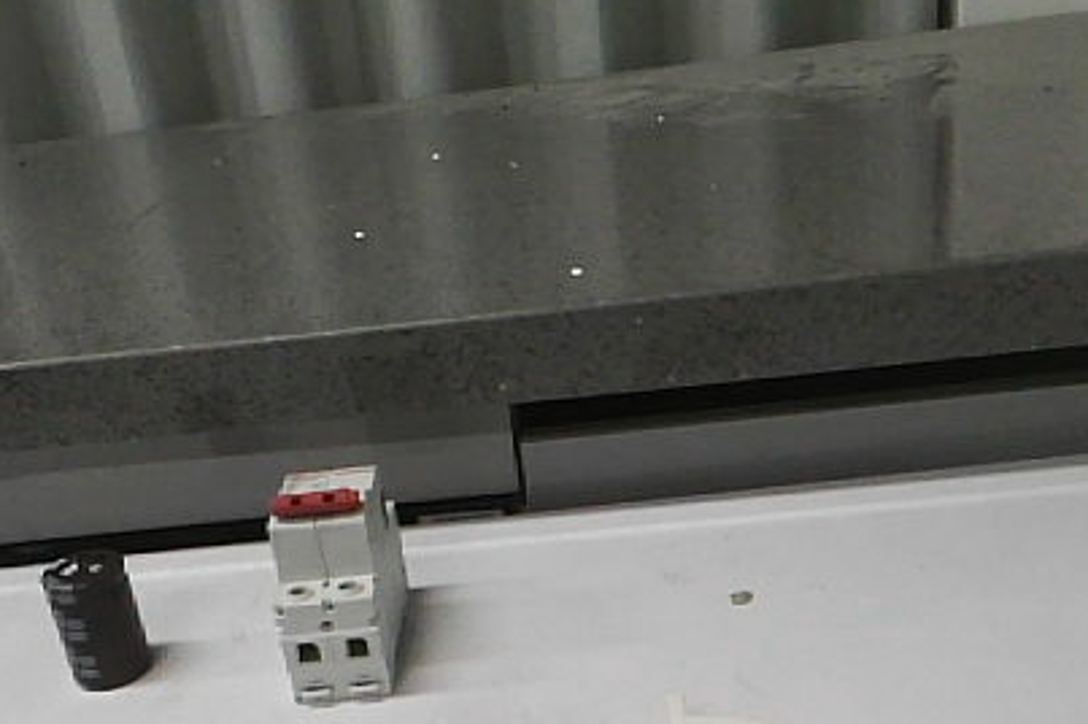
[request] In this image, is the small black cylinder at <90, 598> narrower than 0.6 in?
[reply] No
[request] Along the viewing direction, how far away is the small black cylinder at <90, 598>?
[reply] 49.0 cm
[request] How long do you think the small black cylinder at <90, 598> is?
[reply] 5.3 cm
